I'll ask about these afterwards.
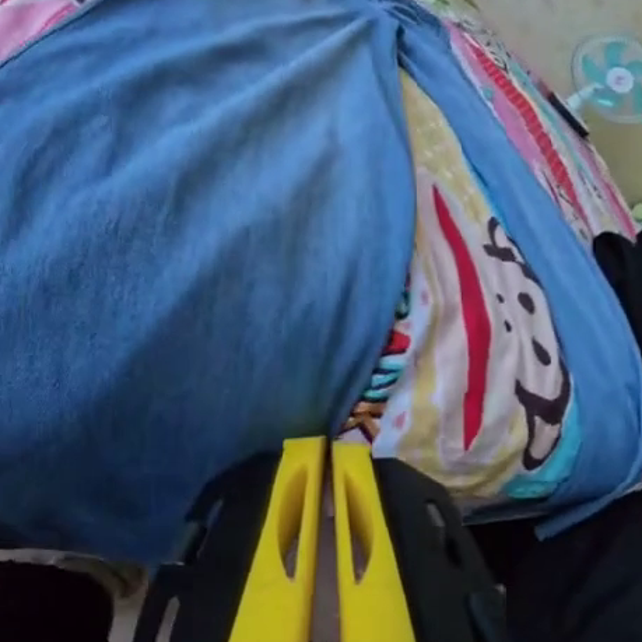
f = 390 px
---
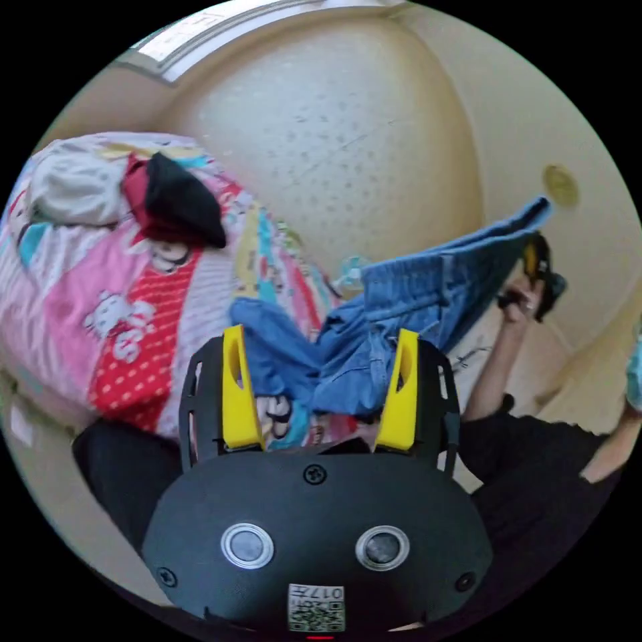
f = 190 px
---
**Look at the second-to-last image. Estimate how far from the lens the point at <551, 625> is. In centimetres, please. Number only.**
28.1

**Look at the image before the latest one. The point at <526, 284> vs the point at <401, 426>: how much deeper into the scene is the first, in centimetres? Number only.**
9.3

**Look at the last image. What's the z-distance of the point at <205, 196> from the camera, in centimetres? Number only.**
35.5

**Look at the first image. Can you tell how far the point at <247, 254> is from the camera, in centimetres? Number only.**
13.3

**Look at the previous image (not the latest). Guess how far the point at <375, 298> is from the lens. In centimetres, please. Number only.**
15.4

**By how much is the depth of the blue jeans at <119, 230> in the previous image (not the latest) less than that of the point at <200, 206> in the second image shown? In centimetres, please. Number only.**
23.3

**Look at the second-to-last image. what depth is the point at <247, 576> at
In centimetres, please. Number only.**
6.7

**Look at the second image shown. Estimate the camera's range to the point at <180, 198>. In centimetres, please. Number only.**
28.4

